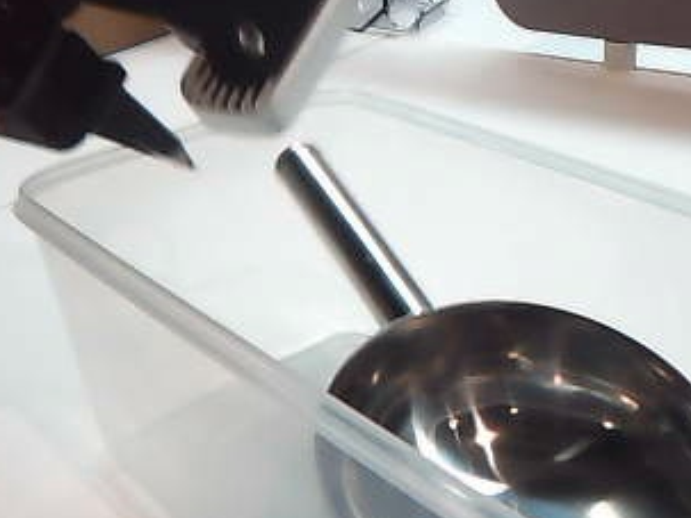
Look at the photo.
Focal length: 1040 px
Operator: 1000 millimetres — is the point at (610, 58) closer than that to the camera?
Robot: yes
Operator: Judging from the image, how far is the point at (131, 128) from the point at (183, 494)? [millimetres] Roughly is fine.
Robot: about 119 millimetres
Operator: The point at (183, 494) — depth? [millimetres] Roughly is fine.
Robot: about 347 millimetres
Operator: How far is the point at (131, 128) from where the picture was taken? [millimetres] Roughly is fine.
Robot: about 324 millimetres
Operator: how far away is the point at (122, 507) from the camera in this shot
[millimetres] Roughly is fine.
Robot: about 363 millimetres
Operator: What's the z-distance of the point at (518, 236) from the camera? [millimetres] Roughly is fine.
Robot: about 368 millimetres
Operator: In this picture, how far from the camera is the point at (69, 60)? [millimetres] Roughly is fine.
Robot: about 273 millimetres
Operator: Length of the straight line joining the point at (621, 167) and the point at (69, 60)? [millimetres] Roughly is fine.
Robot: about 368 millimetres
